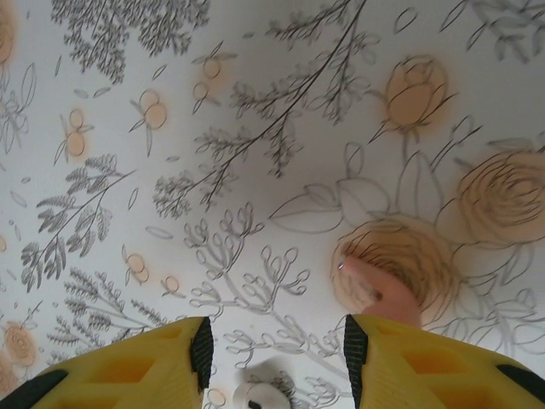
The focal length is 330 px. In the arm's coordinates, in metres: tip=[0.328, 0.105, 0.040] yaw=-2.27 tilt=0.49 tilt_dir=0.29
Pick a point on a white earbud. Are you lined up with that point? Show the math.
White earbud: pixel (254, 394)
Spot straight below the gripper: (310, 290)
Gap right in the picture ≈ -0.022 m
Gap up in the picture ≈ -0.046 m
Picture right, in the arm's axes = (cos(yaw), sin(yaw)) = (cos(-2.27), sin(-2.27)) = (-0.644, -0.765)
Picture up, in the arm's axes = (-sin(yaw), cos(yaw)) = (0.765, -0.644)
Move = gap right × picture right + gap up × picture up = -0.022 × (-0.644, -0.765) + (-0.046) × (0.765, -0.644) = (-0.021, 0.046) m
Goal = tip + move = (0.328, 0.105) + (-0.021, 0.046) = (0.307, 0.151) m
Length of the move = √((-0.021)² + 0.046²) = 0.051 m
Lined up (within 0.02 m)? 0.051 ≥ 0.02, so no
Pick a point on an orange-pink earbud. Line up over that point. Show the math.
Orange-pink earbud: pixel (375, 294)
Spot straight below the gripper: (310, 290)
Gap right in the picture ≈ 0.022 m
Gap up in the picture ≈ 0.003 m
Picture right, in the arm's axes = (cos(yaw), sin(yaw)) = (cos(-2.27), sin(-2.27)) = (-0.644, -0.765)
Picture up, in the arm's axes = (-sin(yaw), cos(yaw)) = (0.765, -0.644)
Move = gap right × picture right + gap up × picture up = 0.022 × (-0.644, -0.765) + 0.003 × (0.765, -0.644) = (-0.012, -0.019) m
Goal = tip + move = (0.328, 0.105) + (-0.012, -0.019) = (0.316, 0.086) m
Length of the move = √((-0.012)² + (-0.019)²) = 0.022 m
Lined up before the move (within 0.02 m)? 0.022 ≥ 0.02, so no
